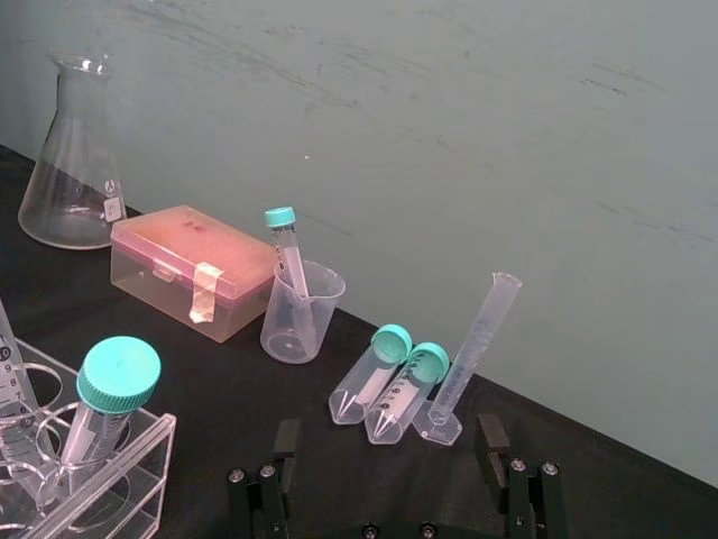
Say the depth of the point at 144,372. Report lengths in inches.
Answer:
6.2 inches.
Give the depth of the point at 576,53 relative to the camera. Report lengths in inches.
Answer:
20.6 inches.
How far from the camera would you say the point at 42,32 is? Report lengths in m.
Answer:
0.760 meters.
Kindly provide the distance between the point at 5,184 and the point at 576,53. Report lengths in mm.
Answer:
643 millimeters.
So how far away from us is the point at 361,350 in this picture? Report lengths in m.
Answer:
0.396 meters.
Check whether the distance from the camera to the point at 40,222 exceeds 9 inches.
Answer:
Yes.
